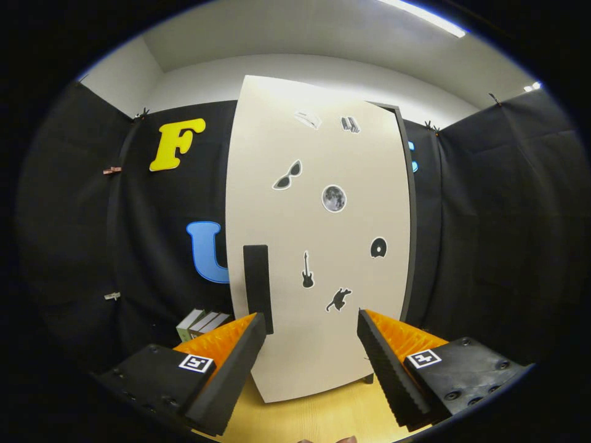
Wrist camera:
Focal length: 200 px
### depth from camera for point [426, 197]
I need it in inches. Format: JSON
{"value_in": 41.2}

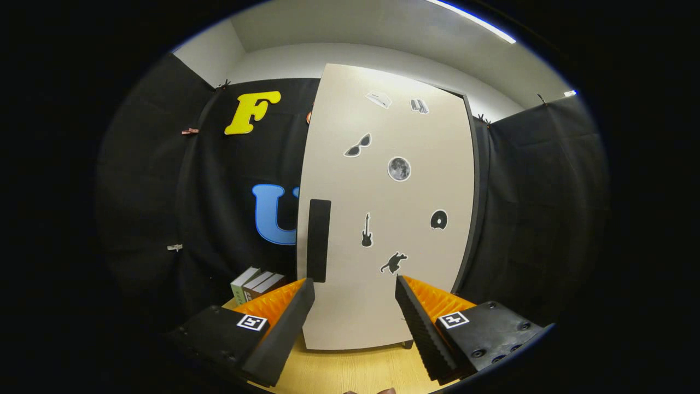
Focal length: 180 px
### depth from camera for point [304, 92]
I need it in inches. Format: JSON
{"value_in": 31.6}

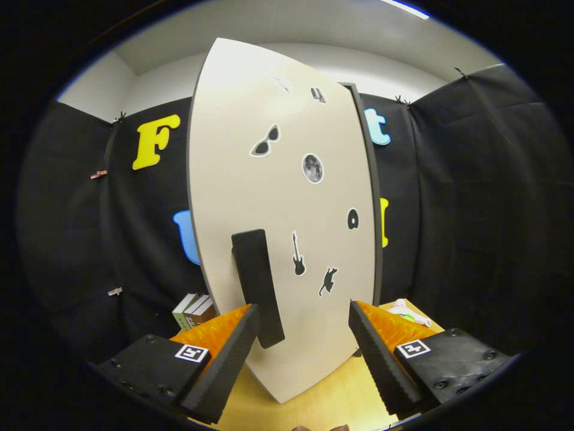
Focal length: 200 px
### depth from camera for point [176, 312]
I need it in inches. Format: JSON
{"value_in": 19.7}

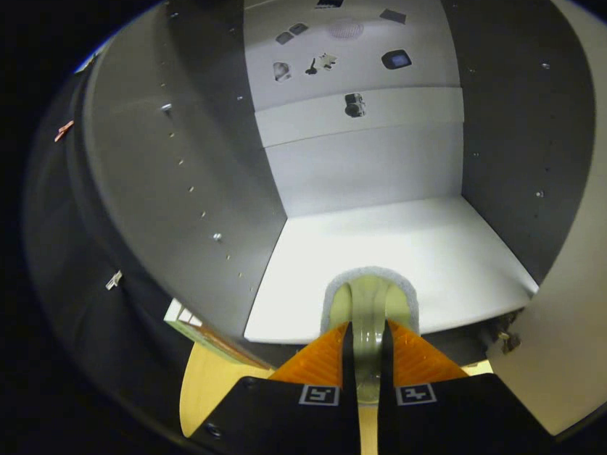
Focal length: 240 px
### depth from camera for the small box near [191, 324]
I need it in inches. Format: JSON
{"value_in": 14.8}

